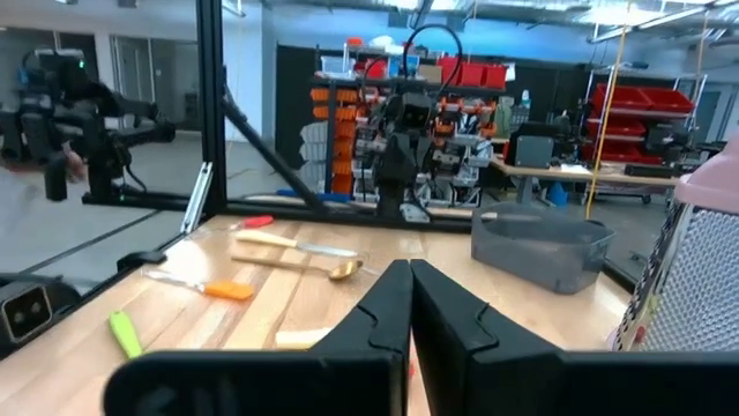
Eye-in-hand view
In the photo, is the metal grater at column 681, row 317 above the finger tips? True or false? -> False.
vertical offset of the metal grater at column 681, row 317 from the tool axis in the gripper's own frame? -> Down: 0.135m.
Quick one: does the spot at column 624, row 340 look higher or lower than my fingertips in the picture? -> Lower.
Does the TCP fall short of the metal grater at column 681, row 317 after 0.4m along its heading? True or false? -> False.
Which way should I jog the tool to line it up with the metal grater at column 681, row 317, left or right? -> Right.
